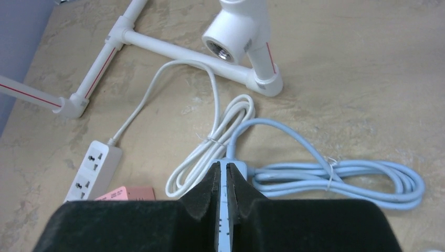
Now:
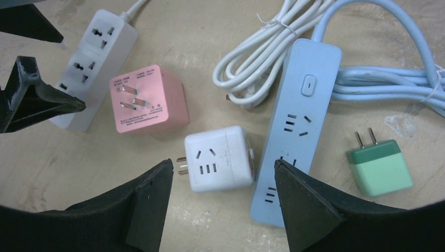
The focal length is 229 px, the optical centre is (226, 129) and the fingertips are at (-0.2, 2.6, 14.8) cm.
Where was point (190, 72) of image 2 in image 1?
[158, 179]
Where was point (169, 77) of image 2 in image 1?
[136, 192]
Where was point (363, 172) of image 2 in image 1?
out of view
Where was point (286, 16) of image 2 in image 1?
[215, 133]
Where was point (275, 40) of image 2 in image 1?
[209, 153]
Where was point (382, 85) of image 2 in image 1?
[290, 181]
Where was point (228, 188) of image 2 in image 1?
out of view
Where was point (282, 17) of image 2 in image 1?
[213, 134]
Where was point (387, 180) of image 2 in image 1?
out of view
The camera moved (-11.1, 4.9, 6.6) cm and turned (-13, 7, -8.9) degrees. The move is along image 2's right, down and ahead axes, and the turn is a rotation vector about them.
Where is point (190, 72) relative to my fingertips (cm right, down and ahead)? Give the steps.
In image 1: (158, 179)
Lens distortion: small
Without the rotation = (158, 179) rotated by (13, -7, 8.9) degrees = (125, 114)
Parallax in x = 125 - 190 = -65 px
Pixels from centre = 125 - 226 = -101 px
Depth = (focal length * move right - pixels from centre * move ahead) / parallax = (229 * (-11.1) - (-101) * 6.6) / (-65) = (-2541.9 - (-666.6)) / (-65) = -1875.3 / (-65) = 28.9 cm
Right of the camera = (x - centre x) * depth / focal length = (190 - 226) * 28.9 / 229 = -4.5 cm
Down from the camera = (y - centre y) * depth / focal length = (72 - 129) * 28.9 / 229 = -7.2 cm
Offset = (right, down, depth) - fingertips = (-4.5, -7.2, 28.9) - (-0.2, 2.6, 14.8) = (-4.3, -9.8, 14.1) cm
Between the fingers? no
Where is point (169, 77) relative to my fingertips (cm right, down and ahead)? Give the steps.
In image 1: (136, 192)
Lens distortion: small
Without the rotation = (136, 192) rotated by (13, -7, 8.9) degrees = (100, 124)
Parallax in x = 100 - 169 = -69 px
Pixels from centre = 100 - 226 = -126 px
Depth = (focal length * move right - pixels from centre * move ahead) / parallax = (229 * (-11.1) - (-126) * 6.6) / (-69) = (-2541.9 - (-831.6)) / (-69) = -1710.3 / (-69) = 24.8 cm
Right of the camera = (x - centre x) * depth / focal length = (169 - 226) * 24.8 / 229 = -6.2 cm
Down from the camera = (y - centre y) * depth / focal length = (77 - 129) * 24.8 / 229 = -5.6 cm
Offset = (right, down, depth) - fingertips = (-6.2, -5.6, 24.8) - (-0.2, 2.6, 14.8) = (-6.0, -8.2, 10.0) cm
Between the fingers? no
